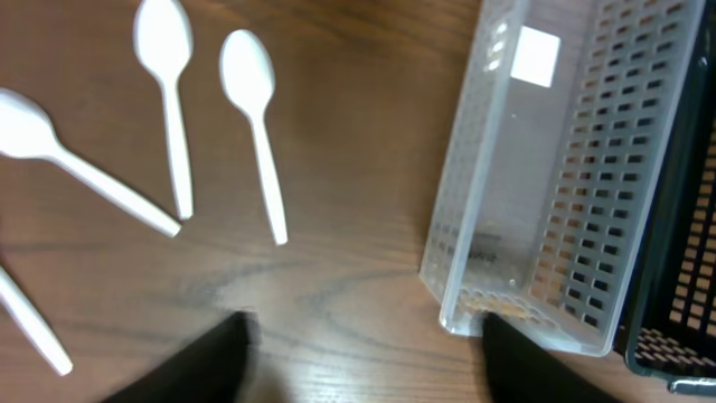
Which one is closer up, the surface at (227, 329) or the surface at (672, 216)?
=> surface at (227, 329)
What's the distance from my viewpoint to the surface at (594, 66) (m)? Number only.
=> 0.311
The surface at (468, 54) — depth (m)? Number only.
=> 0.312
